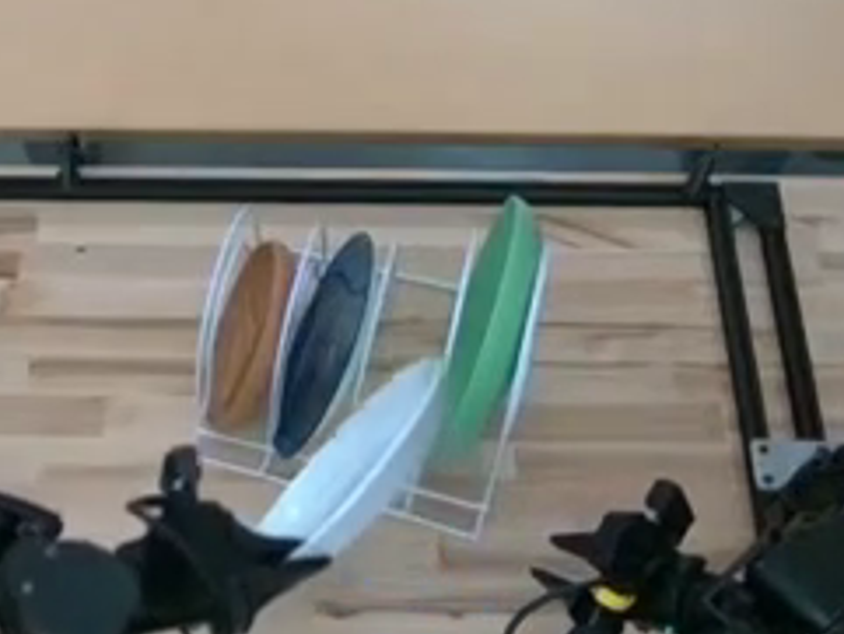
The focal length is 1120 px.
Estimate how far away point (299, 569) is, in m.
0.750
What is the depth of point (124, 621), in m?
0.701
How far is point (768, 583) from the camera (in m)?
0.762
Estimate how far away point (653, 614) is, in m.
0.859
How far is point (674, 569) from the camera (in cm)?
85.6
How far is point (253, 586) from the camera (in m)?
0.719
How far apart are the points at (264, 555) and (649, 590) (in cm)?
30.5
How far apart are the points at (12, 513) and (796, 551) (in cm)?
51.9
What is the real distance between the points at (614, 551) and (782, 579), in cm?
12.0
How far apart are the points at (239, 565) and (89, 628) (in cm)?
16.0
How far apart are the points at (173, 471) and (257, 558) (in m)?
0.082
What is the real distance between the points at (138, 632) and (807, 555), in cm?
44.8
